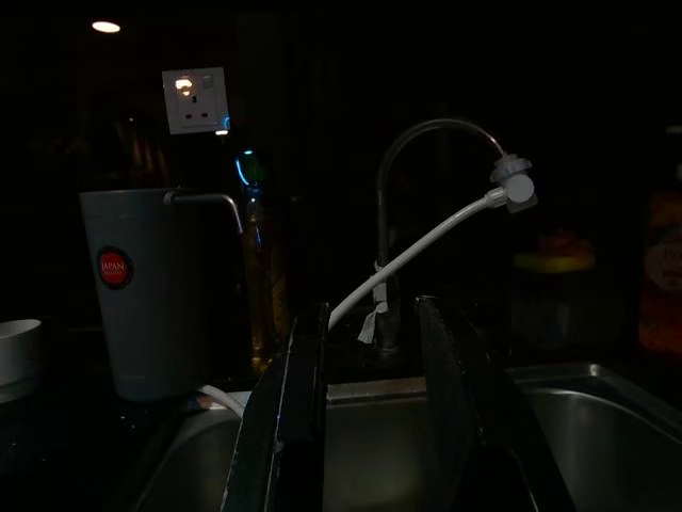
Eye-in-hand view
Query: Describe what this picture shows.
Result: A dimly lit kitchen sink area with a curved metal tap, a white hose attached to it, a tall grey container, some bottles behind the sink, and dark gripper fingers in the foreground.
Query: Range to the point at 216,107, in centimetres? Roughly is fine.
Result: 56 cm
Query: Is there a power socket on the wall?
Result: Yes, there is a white power socket on the wall at the upper left.
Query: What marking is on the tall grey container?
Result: It has a round red and black sticker with the word JAPAN on it.
